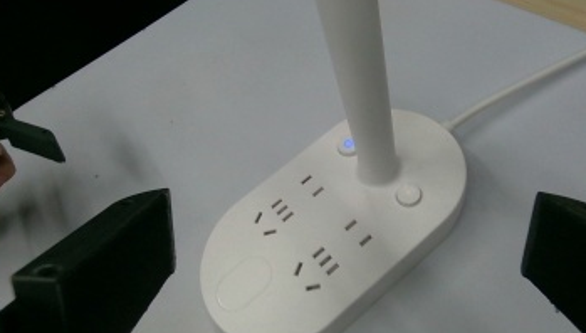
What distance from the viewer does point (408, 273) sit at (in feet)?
0.703

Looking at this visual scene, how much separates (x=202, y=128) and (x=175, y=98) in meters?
0.061

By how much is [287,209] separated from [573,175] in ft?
0.582

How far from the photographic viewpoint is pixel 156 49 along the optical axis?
434 millimetres

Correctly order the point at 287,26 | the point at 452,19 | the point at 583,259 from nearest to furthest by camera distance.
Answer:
the point at 583,259, the point at 452,19, the point at 287,26

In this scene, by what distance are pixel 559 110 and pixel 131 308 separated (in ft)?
0.921

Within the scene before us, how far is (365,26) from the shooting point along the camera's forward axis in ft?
0.438

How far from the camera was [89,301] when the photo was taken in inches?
2.55

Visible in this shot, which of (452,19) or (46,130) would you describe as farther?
(452,19)

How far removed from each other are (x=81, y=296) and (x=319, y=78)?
0.290 meters

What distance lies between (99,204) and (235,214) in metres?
0.156

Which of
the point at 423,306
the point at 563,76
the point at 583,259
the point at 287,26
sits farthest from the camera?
the point at 287,26

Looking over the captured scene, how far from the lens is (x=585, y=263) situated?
7.0cm

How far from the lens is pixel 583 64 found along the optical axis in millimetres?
255

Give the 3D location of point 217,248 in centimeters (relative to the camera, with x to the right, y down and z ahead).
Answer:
(-4.7, 5.1, 22.8)

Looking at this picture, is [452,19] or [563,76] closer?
[563,76]

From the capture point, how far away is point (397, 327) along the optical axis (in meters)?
0.201

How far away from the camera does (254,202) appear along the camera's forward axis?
0.238m

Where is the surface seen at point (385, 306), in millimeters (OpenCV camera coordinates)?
(54, 81, 208)

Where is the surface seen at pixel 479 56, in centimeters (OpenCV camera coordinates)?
(15.0, -8.9, 28.7)

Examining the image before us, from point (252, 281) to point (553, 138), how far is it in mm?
213

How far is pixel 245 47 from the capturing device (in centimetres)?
38.6

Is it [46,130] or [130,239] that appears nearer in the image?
[130,239]
